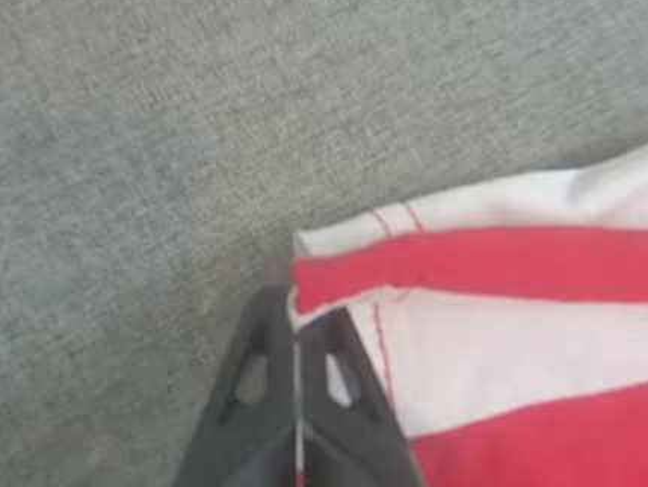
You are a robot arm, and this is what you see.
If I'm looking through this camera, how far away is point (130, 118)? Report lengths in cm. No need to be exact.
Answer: 14 cm from the camera.
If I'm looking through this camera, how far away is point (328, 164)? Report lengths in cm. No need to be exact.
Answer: 14 cm from the camera.
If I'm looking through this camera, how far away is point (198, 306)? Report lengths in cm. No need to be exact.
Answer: 14 cm from the camera.
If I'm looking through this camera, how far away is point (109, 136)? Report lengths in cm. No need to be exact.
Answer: 14 cm from the camera.
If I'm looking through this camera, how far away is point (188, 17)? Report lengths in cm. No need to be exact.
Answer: 14 cm from the camera.
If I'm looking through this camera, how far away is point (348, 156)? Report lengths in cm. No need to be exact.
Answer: 14 cm from the camera.
